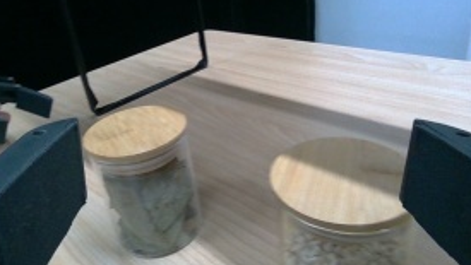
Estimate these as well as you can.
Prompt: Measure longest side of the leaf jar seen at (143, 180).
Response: Somewhere around 10.3 centimetres.

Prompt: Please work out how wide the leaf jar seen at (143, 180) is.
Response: Somewhere near 5.7 centimetres.

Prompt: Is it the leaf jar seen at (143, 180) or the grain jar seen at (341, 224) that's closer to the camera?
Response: It looks like the grain jar is nearer.

